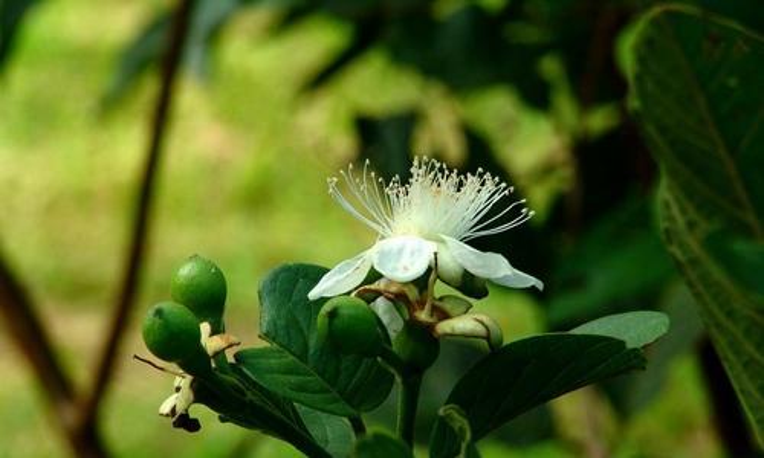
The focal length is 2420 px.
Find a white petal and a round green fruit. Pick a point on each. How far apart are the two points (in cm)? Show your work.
White petal: pixel (489, 266), depth ≈ 33.0 cm
Round green fruit: pixel (200, 290), depth ≈ 32.2 cm
Difference in the image plane ≈ 3.9 cm
Depth difference = 33.0 − 32.2 = 0.8 cm
Total distance = √(difference in the image plane² + depth difference²) = √(3.9² + 0.8²) = 4.0 cm
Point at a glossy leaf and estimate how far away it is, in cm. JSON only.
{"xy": [309, 351], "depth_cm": 32.6}
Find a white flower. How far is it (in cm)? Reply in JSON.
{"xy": [425, 228], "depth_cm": 34.8}
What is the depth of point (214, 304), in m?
0.323
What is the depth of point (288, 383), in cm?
32.1
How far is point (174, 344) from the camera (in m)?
0.305
